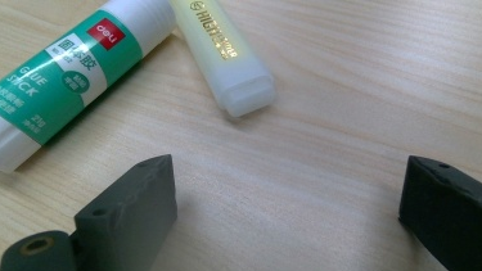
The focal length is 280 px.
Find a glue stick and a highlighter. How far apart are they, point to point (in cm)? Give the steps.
Glue stick: pixel (45, 91), depth ≈ 10.2 cm
Highlighter: pixel (237, 73), depth ≈ 11.4 cm
Gap in the image plane ≈ 7.0 cm
Depth gap = 11.4 - 10.2 = 1.2 cm
Distance = sqrt(gap in the image plane^2 + depth gap^2) = sqrt(7.0^2 + 1.2^2) = 7.1 cm
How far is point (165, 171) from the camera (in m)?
0.08
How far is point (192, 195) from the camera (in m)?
0.11
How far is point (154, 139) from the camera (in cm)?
11.7
